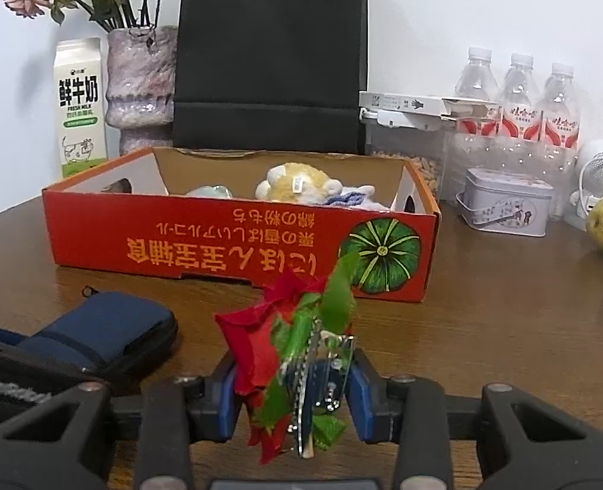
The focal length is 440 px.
front-most of the red artificial flower at x=288, y=349, the point at x=127, y=184: the red artificial flower at x=288, y=349
farther from viewpoint the point at x=433, y=136 vs the point at x=214, y=389: the point at x=433, y=136
nearest pick (the point at x=254, y=270, the point at x=273, y=334): the point at x=273, y=334
the point at x=107, y=326-to-point at x=559, y=19 depth gap: 28 centimetres
straight-line distance the point at x=214, y=389 to the red artificial flower at x=288, y=349: 2 centimetres
